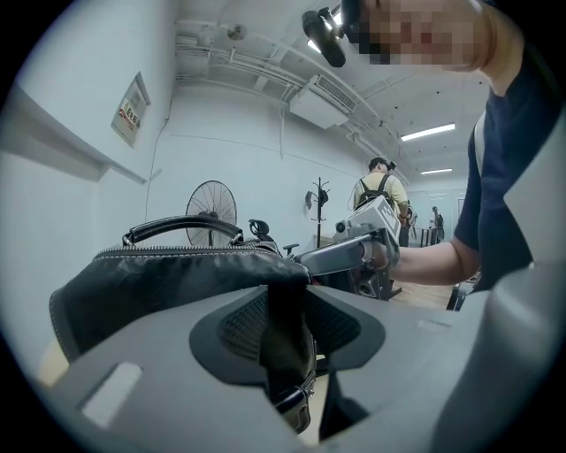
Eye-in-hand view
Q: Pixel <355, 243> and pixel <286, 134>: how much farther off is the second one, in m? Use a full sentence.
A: How much farther pixel <286, 134> is than pixel <355, 243> from the camera: 1.90 m.
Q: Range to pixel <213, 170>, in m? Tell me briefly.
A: The camera sees pixel <213, 170> at a depth of 1.53 m.
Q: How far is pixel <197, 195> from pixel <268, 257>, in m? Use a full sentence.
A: Taking depth into account, pixel <197, 195> and pixel <268, 257> are 1.36 m apart.
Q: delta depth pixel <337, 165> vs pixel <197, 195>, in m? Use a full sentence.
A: The difference in camera distance, pixel <337, 165> minus pixel <197, 195>, is 1.56 m.
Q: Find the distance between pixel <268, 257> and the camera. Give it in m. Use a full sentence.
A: The distance between the camera and pixel <268, 257> comes out to 0.12 m.
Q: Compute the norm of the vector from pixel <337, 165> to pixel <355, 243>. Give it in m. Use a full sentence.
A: The segment joining pixel <337, 165> and pixel <355, 243> has a length of 3.07 m.
